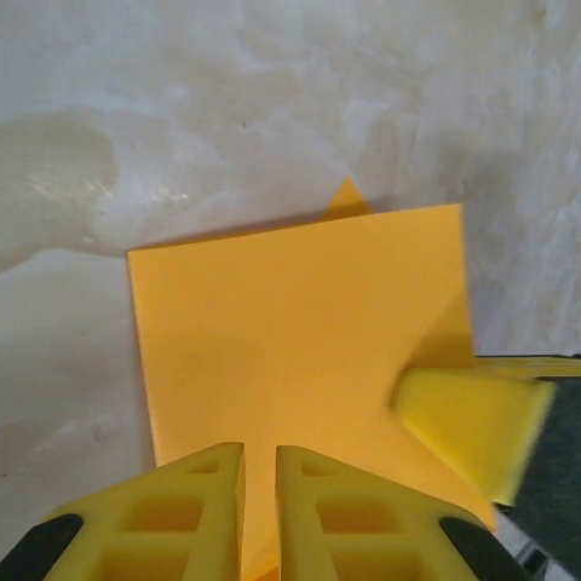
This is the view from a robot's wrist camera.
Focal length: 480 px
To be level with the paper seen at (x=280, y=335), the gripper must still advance 4 cm.
